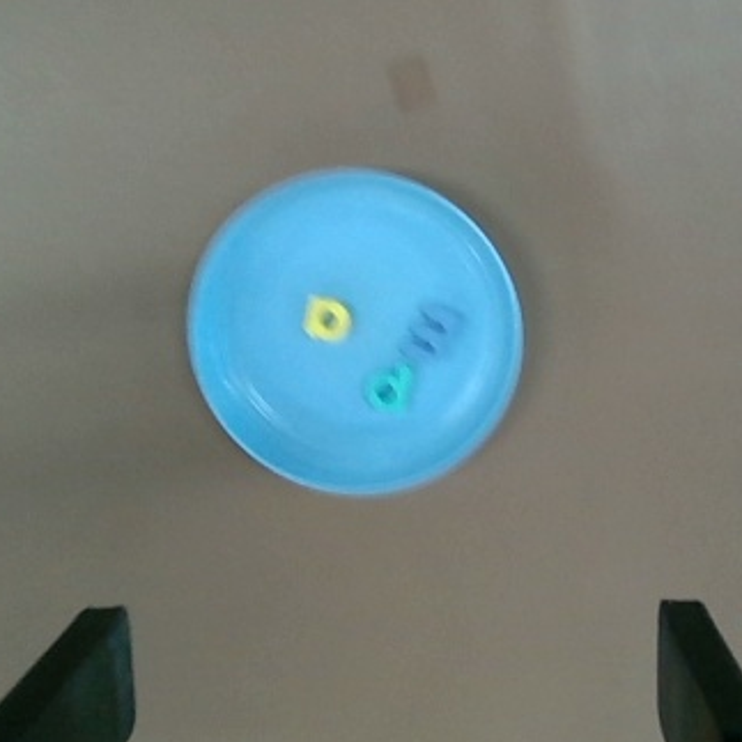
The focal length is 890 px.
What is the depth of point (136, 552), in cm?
58.4
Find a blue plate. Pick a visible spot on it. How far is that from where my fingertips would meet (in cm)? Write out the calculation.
Where the fingertips would meet: at (399, 619), depth ≈ 16.4 cm
Blue plate: at (352, 308), depth ≈ 55.0 cm
Ahead = object depth - fingertip depth = 55.0 - 16.4 = 38.6 cm
Right of the fingertips ≈ -5.3 cm
Down from the fingertips ≈ -4.6 cm
Total distance = √(ahead² + right² + down²) = √(38.6² + (-5.3)² + (-4.6)²) = 39.2 cm
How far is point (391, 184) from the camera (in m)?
0.522
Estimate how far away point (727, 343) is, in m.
0.562
